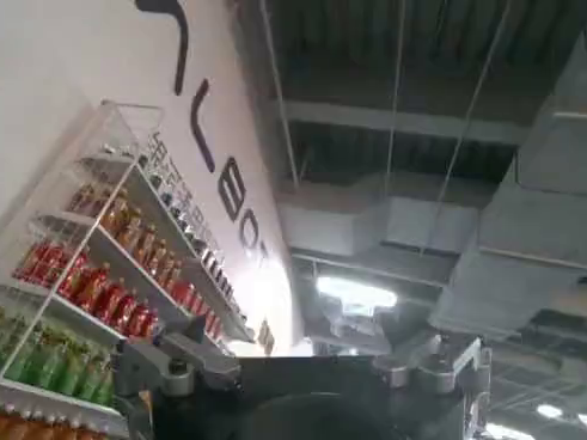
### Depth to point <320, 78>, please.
~468 centimeters

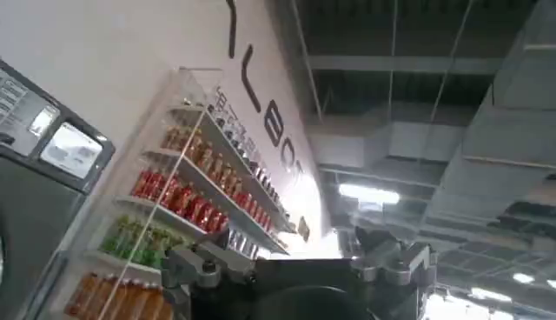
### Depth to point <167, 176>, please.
~200 centimeters

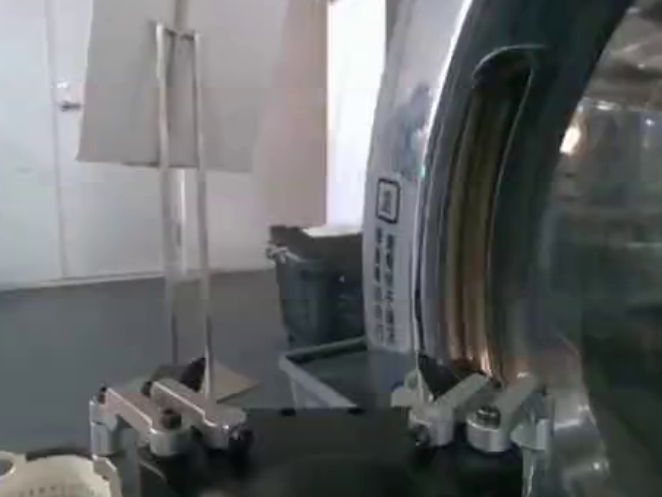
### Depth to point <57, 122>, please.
~274 centimeters

